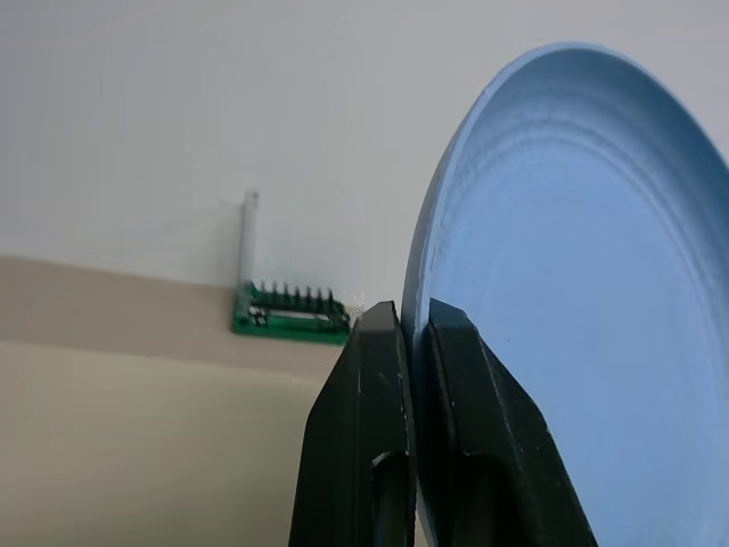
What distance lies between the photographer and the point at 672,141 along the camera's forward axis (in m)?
0.176

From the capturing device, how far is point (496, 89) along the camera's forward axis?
12.6cm

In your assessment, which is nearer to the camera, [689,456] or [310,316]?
[689,456]

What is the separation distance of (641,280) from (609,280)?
2.2 cm

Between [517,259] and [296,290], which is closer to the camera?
[517,259]

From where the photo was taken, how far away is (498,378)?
69 mm

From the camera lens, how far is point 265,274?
658mm

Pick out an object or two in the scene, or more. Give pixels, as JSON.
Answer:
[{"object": "green-based clear tool case", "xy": [291, 315]}]

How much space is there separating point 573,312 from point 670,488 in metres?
0.081

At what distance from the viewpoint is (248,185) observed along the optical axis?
1.986 feet

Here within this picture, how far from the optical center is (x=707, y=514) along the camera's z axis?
169mm

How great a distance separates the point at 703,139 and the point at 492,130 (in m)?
0.108

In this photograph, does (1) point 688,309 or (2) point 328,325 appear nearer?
(1) point 688,309

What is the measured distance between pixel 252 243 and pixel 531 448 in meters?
0.598

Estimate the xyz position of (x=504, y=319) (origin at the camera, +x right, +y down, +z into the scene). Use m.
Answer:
(0.040, 0.013, 0.130)

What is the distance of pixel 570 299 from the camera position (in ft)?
0.481

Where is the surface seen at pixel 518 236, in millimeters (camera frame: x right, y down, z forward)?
(48, -12, 139)

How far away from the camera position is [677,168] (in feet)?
0.594
